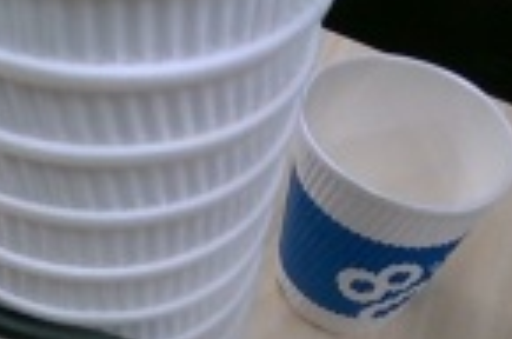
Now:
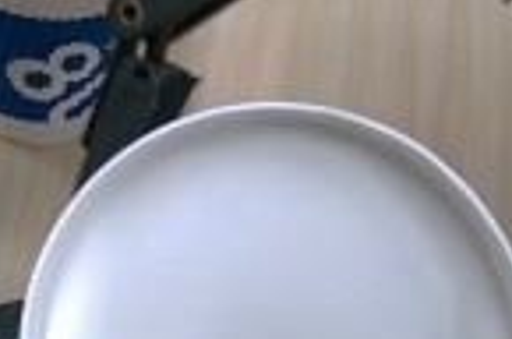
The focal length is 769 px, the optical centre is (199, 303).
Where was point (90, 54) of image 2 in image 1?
[414, 272]
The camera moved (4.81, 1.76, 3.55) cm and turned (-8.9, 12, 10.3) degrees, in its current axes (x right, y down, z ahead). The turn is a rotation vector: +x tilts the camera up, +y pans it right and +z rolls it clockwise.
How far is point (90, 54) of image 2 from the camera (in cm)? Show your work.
Match in image 1: (414, 272)
Lens distortion: small
With the camera's turn undone = (414, 272) rotated by (8.9, -12, -10.3) degrees = (231, 131)
Shift in x = 231 − 90 = 141 px
Pixels from centre = 231 − 199 = 32 px
Depth = (focal length × move right − pixels from centre × move ahead) / shift = (769 × 4.81 − 32 × 3.55) / 141 = (3698.89 − 113.6) / 141 = 3585.29 / 141 = 25.4 cm
